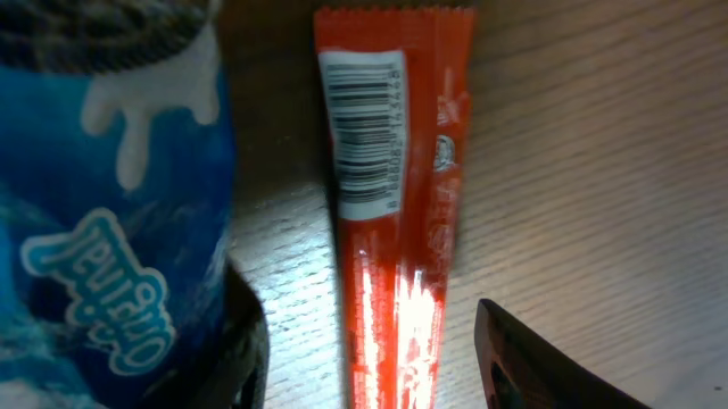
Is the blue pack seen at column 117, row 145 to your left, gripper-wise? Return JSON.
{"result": true}
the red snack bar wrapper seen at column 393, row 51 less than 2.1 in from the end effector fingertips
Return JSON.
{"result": false}
